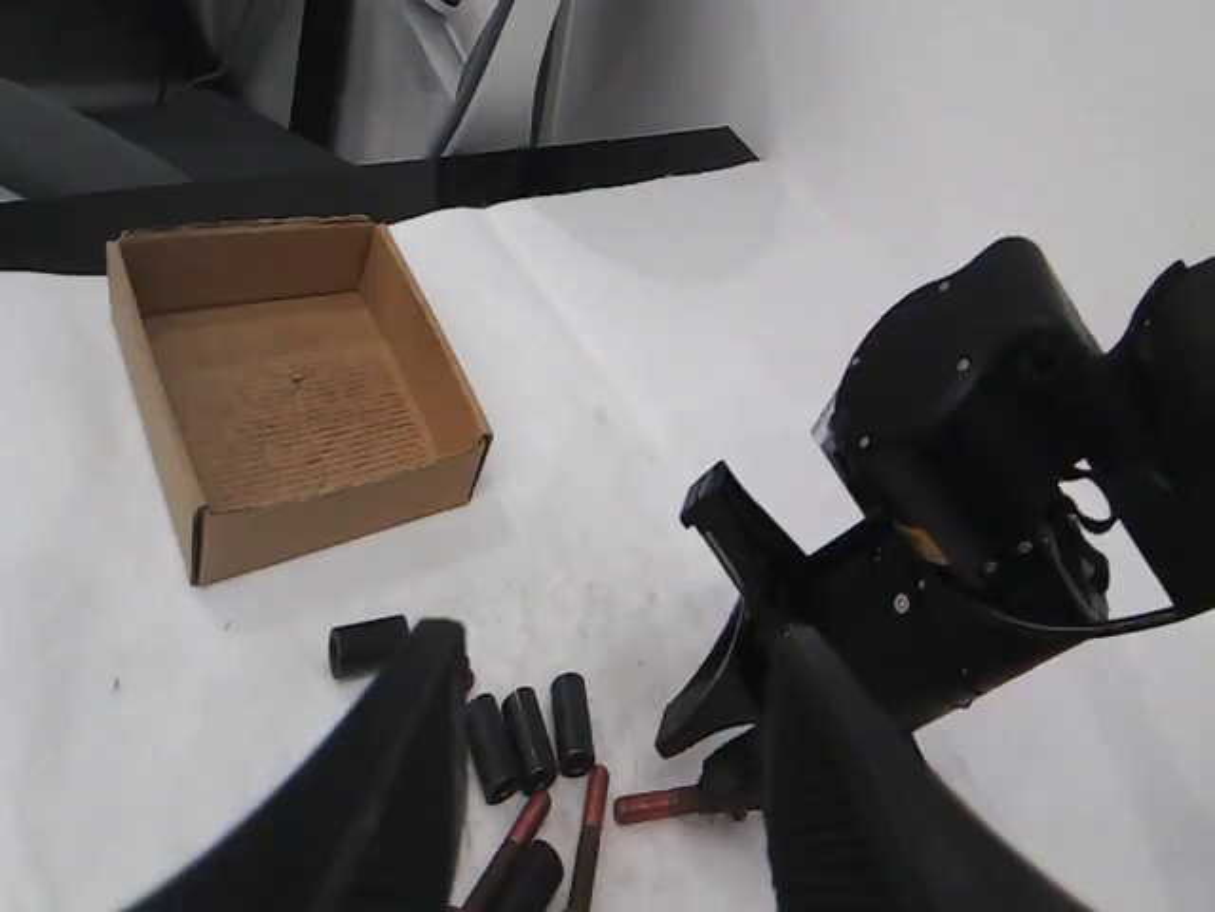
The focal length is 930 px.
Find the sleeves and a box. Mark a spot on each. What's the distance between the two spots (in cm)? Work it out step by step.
Sleeves: at (523, 743), depth ~ 34.4 cm
Box: at (285, 390), depth ~ 42.6 cm
Gap across the image ~ 17.4 cm
Depth gap = 42.6 - 34.4 = 8.2 cm
Straight-line distance = sqrt(gap across the image**2 + depth gap**2) = sqrt(17.4**2 + 8.2**2) = 19.2 cm
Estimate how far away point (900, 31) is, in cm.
61.1
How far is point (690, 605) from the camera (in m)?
0.430
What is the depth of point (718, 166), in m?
0.711
